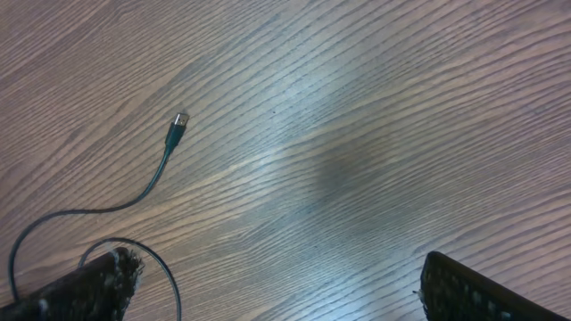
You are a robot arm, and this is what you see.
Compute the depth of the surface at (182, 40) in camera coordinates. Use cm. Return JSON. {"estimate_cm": 31.0}
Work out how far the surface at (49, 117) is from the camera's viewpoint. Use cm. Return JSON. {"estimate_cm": 33.9}
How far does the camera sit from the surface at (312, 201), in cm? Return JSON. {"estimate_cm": 31.6}
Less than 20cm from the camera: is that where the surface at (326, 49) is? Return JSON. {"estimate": false}
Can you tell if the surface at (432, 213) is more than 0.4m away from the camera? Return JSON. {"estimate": false}
